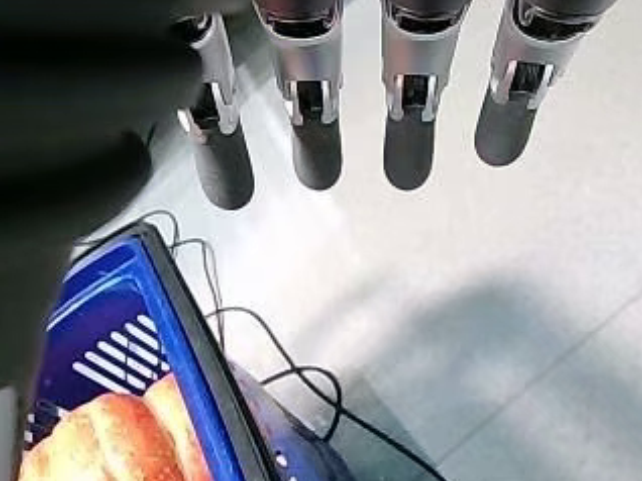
What's the depth of point [410, 461] in this frame? Round it.
Answer: Around 69 centimetres.
If you measured from the camera, would point [392, 35] or point [176, 100] be closer?
Answer: Point [176, 100].
what is distance between point [410, 461] and point [176, 100]
Round it.
Answer: Around 68 centimetres.
Give me the direct distance from point [392, 35] to point [99, 174]. Round it.
Answer: Around 10 centimetres.
Depth comparison between point [221, 467] and point [99, 174]: which is farther?
Answer: Point [221, 467].
Is point [136, 358] nearer the camera than point [608, 257] is? Yes or no?
Answer: Yes.
